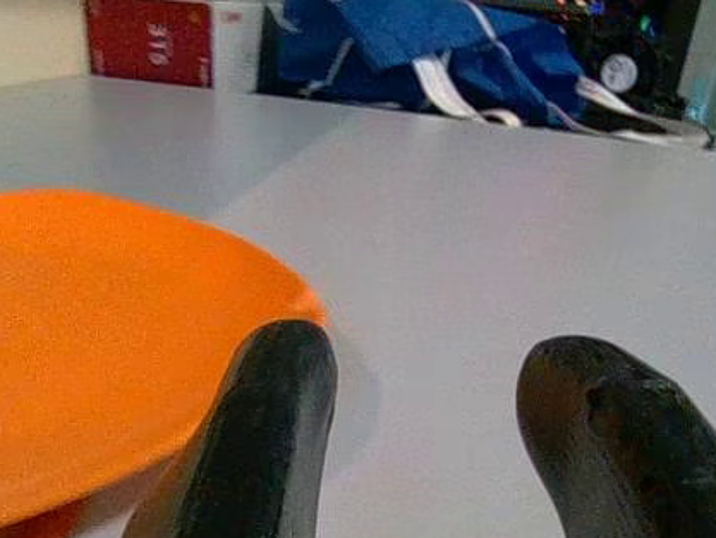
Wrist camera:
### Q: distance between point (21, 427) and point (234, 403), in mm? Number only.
151

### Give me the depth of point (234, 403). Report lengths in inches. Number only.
3.0

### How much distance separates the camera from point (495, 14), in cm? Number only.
86.5

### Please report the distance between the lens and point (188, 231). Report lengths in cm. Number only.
29.9

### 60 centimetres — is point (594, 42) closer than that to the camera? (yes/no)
no

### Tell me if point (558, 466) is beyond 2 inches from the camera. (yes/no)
yes

